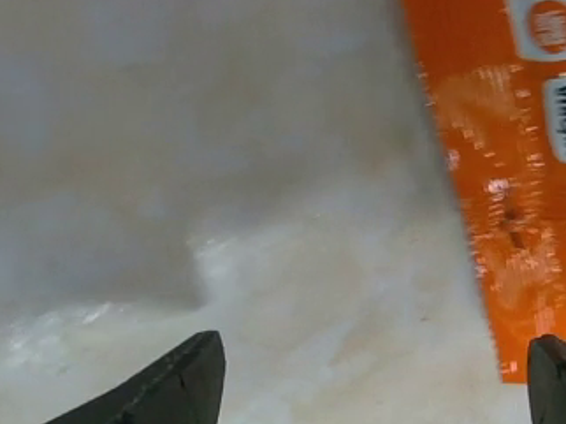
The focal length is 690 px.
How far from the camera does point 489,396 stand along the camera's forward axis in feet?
0.657

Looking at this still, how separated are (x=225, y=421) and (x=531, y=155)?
0.101m

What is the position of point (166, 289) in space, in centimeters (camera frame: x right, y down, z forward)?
(-2.6, 1.8, 15.9)

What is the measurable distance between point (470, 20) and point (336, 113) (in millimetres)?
34

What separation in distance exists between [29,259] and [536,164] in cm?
11.0

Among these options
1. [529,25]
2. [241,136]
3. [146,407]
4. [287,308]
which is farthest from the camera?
[287,308]

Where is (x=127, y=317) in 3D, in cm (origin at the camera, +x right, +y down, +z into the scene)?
(-3.5, 2.4, 15.9)

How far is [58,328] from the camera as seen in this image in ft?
0.512

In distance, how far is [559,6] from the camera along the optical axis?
0.122m

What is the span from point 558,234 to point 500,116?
35 mm

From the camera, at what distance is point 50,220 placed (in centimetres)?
14.6

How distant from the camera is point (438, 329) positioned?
0.604 feet

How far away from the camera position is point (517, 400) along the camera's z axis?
204 mm

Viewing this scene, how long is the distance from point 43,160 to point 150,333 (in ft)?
0.151

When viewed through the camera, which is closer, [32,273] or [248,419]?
[32,273]

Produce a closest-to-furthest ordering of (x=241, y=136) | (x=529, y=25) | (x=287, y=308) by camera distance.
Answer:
(x=529, y=25), (x=241, y=136), (x=287, y=308)

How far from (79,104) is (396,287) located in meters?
0.086

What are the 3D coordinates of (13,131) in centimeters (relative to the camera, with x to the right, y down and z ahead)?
(-5.0, -1.5, 13.7)

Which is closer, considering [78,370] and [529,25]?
[529,25]

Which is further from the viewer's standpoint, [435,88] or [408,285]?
[408,285]

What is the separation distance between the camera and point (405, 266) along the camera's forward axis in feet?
0.566

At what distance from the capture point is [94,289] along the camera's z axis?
154mm

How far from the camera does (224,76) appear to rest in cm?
14.2
